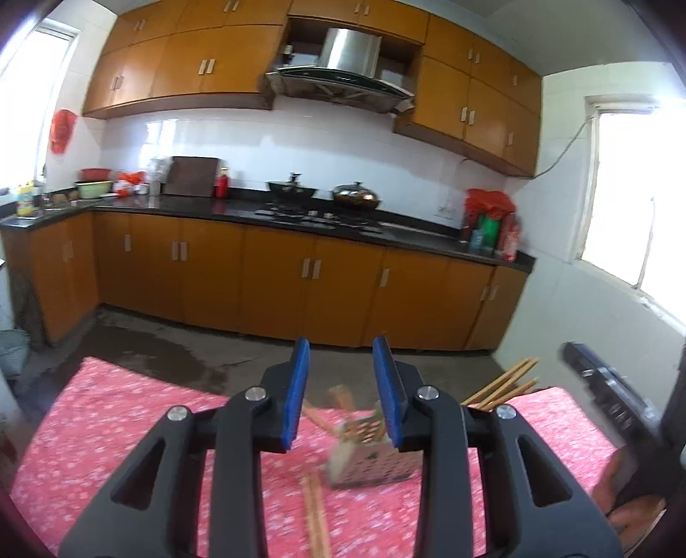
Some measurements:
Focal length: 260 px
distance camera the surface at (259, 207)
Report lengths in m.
1.514 meters.
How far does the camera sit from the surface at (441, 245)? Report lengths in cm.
155.1 centimeters.
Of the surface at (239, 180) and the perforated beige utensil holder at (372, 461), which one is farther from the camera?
The surface at (239, 180).
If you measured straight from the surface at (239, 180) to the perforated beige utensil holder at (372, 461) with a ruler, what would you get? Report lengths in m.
1.872 meters.
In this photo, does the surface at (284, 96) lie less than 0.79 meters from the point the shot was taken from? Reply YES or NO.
NO.
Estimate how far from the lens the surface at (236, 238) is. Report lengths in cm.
128.3 centimeters.
